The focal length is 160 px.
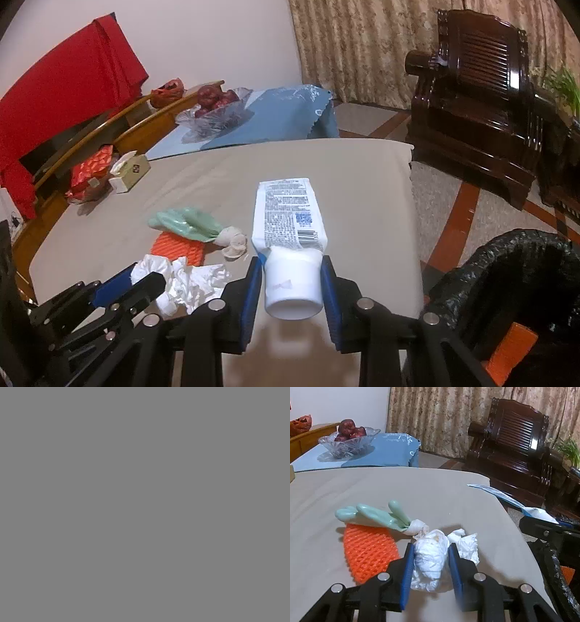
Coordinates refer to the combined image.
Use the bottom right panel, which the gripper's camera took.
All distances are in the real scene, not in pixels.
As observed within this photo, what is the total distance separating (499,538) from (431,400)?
7.186 feet

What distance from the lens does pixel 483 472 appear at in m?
1.254

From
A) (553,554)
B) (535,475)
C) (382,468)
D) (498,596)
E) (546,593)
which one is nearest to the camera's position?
(498,596)

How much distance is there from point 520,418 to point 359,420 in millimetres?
1994

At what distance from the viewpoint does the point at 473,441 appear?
4.159 feet

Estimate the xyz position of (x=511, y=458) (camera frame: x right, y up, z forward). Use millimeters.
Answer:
(754, 461, 1377)

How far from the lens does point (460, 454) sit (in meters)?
2.124

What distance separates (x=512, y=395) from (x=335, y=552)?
6.889 ft

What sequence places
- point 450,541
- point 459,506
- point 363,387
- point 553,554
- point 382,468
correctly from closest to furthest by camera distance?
point 450,541
point 553,554
point 459,506
point 382,468
point 363,387

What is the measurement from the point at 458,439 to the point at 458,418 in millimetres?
300

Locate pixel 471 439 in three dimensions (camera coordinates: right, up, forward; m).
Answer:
(0.487, 0.889, 1.941)

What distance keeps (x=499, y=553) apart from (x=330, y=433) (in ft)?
4.866

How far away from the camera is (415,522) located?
24.7 cm

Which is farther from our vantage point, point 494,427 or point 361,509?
point 494,427

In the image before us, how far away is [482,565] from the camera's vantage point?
8.88 inches

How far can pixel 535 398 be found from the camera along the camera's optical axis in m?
1.259

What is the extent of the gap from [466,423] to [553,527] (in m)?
2.097

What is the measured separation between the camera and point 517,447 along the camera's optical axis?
1485 mm

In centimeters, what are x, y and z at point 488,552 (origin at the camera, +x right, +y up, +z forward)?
(9.3, -8.3, 24.8)

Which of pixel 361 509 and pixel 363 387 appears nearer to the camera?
pixel 361 509

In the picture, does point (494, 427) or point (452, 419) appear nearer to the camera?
point (494, 427)

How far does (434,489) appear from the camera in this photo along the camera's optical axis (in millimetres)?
394

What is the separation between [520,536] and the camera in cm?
29.0
